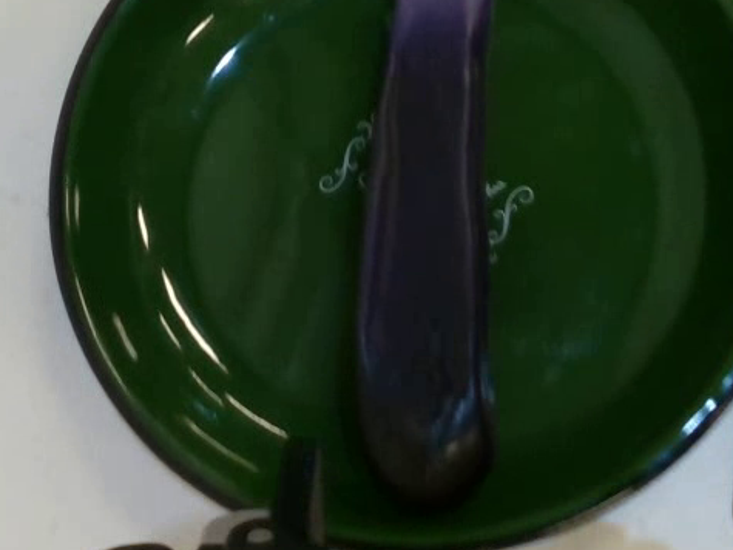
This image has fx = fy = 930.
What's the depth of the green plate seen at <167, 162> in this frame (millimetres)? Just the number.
317

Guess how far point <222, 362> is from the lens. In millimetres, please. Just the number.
301

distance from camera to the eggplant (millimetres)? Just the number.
269

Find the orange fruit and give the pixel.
no orange fruit visible

